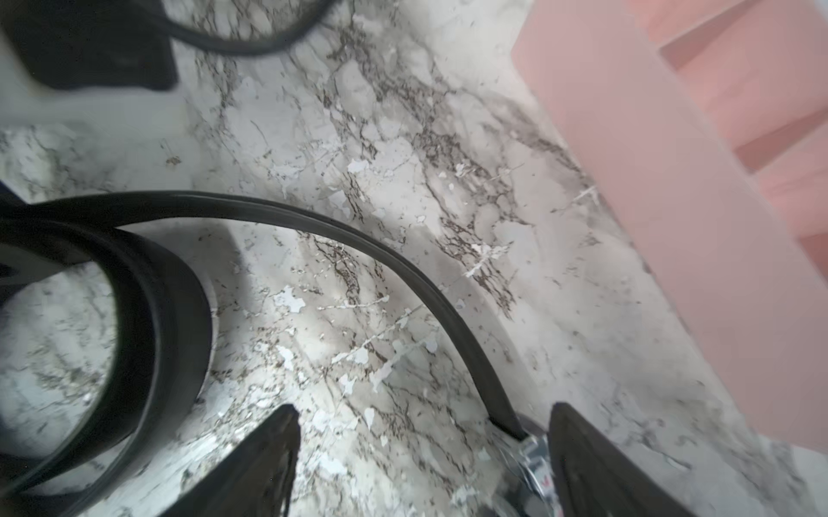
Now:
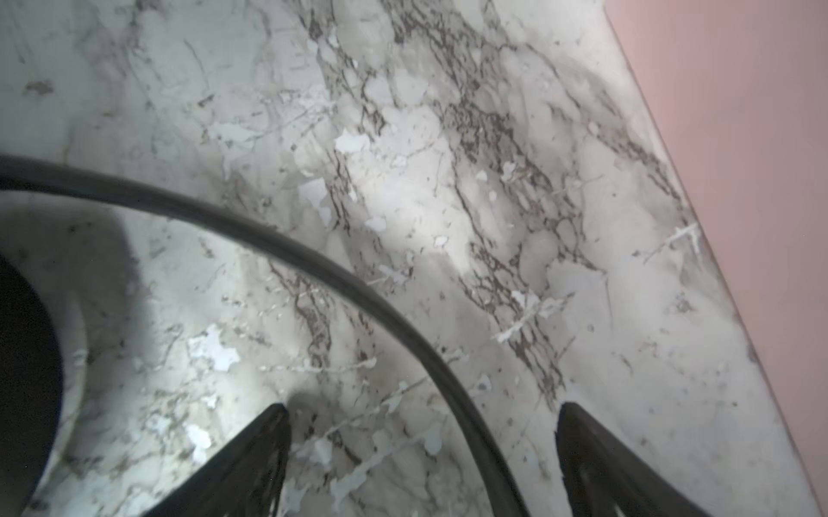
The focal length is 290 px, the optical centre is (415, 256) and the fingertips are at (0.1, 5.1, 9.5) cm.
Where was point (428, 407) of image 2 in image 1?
[425, 322]
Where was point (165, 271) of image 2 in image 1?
[255, 256]
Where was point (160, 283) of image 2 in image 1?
[253, 264]
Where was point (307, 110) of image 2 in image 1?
[328, 151]
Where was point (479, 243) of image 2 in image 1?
[446, 217]
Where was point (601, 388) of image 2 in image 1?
[540, 300]
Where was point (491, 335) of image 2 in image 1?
[461, 273]
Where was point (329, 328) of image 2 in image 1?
[357, 280]
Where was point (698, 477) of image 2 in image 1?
[618, 354]
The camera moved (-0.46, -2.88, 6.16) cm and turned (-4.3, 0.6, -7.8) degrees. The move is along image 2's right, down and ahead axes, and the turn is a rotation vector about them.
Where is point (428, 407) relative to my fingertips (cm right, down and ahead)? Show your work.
In image 1: (425, 322)
Lens distortion: small
Corrected for the turn = (425, 322) rotated by (4.3, -0.6, 7.8) degrees = (414, 300)
Disparity in y = 300 − 407 = -107 px
Pixels from centre = 300 − 256 = 44 px
Depth = (focal length × move down − pixels from centre × move ahead) / disparity = (290 × (-2.88) − 44 × 6.16) / (-107) = (-835.2 − 271.04) / (-107) = -1106.24 / (-107) = 10.3 cm
Right of the camera ≈ 0.4 cm
Down from the camera ≈ 5.1 cm
Offset = (right, down, depth) − fingertips = (0.4, 5.1, 10.3) − (0.1, 5.1, 9.5) = (0.3, 0.0, 0.8) cm
Between the fingers? maybe
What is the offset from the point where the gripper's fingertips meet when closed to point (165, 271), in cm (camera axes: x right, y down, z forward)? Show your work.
In image 1: (255, 256)
Lens distortion: small
Corrected for the turn = (255, 256) rotated by (4.3, -0.6, 7.8) degrees = (253, 212)
Disparity in x = 253 − 165 = 88 px
Pixels from centre = 253 − 415 = -162 px
Depth = (focal length × move right − pixels from centre × move ahead) / disparity = (290 × (-0.46) − (-162) × 6.16) / 88 = (-133.4 − (-997.92)) / 88 = 864.52 / 88 = 9.8 cm
Right of the camera = (x − centre x) × depth / focal length = (165 − 415) × 9.8 / 290 = -8.4 cm
Down from the camera = (y − centre y) × depth / focal length = (271 − 256) × 9.8 / 290 = 0.5 cm
Offset = (right, down, depth) − fingertips = (-8.4, 0.5, 9.8) − (0.1, 5.1, 9.5) = (-8.5, -4.6, 0.3) cm
Between the fingers? no
